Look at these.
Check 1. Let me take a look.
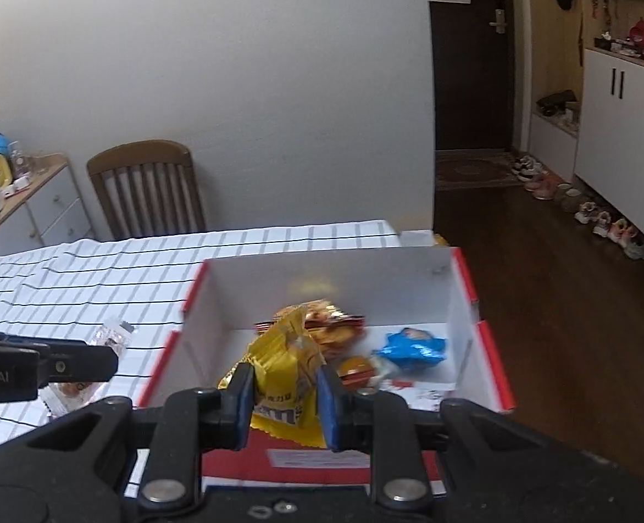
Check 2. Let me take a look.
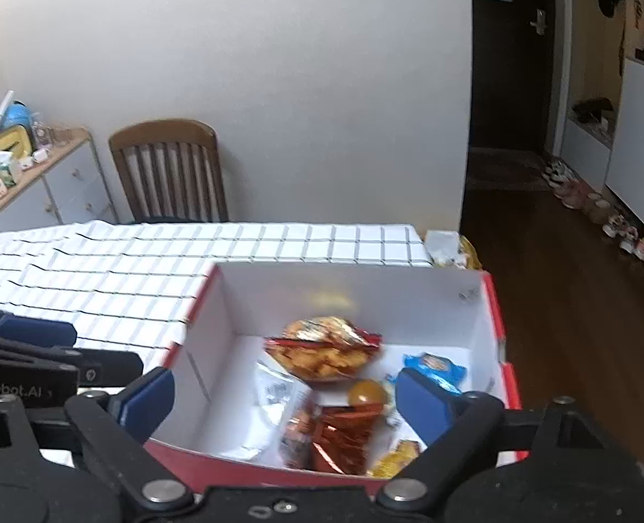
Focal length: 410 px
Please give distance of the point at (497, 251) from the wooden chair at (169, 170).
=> 1.47 meters
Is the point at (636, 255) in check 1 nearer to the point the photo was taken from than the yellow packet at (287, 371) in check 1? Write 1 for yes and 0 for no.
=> 0
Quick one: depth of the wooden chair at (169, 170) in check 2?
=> 1.30 meters
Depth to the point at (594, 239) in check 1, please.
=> 1.88 meters
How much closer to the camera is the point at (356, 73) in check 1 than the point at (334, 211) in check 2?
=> 0.24 meters
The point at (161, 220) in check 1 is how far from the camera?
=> 1.36 meters
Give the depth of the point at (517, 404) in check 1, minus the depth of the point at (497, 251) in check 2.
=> -0.67 meters
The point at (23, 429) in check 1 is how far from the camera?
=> 0.37 meters
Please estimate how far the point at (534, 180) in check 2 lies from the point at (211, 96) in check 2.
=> 2.14 meters
